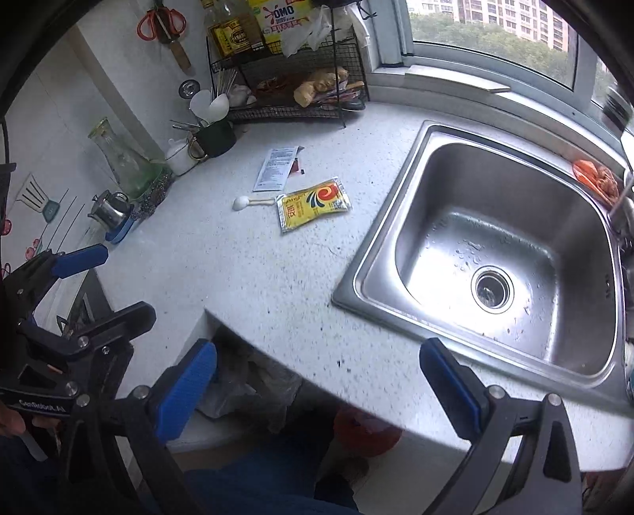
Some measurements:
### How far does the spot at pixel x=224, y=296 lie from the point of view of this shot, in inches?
9.9 in.

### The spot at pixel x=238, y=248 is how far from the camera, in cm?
28.3 cm.

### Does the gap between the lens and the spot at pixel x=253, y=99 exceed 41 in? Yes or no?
No.

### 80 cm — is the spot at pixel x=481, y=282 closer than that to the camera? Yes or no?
Yes.

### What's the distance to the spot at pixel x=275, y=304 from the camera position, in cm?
23.4 cm.

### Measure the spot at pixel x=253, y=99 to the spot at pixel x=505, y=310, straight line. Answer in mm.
700 mm.

